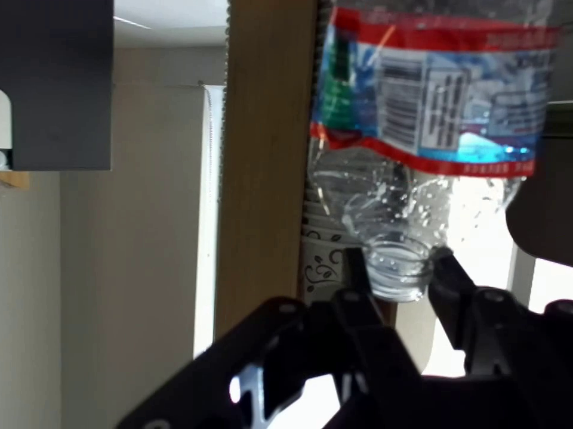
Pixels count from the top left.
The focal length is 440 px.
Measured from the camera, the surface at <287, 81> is 13.9 inches away.
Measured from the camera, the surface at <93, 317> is 70.1 inches away.
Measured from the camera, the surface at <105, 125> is 34.7 inches away.
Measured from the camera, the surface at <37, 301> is 71.7 inches away.
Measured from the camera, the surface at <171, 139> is 54.5 inches away.
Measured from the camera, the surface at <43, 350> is 74.0 inches away.
